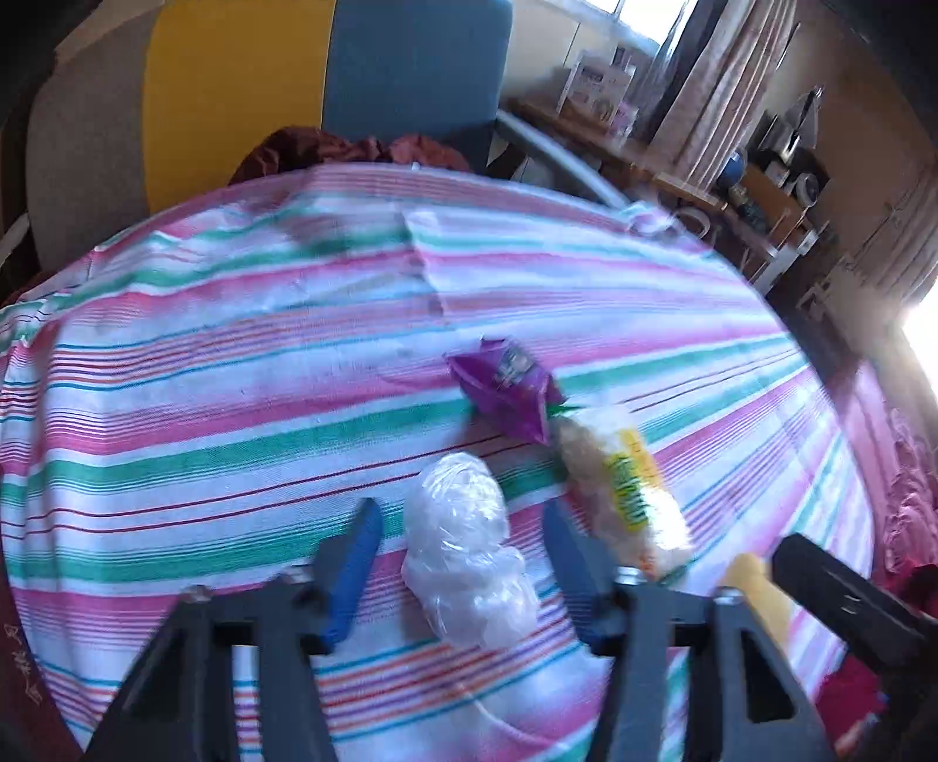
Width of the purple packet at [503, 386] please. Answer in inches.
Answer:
1.8 inches wide.
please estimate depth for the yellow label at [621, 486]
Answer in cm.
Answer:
Somewhere near 14.7 centimeters.
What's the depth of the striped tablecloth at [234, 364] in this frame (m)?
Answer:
It's about 0.154 meters away.
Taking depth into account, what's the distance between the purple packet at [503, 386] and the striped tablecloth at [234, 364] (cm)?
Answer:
Around 13.2 centimeters, point to point.
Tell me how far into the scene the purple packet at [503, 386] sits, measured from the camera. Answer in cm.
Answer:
Somewhere near 14.7 centimeters.
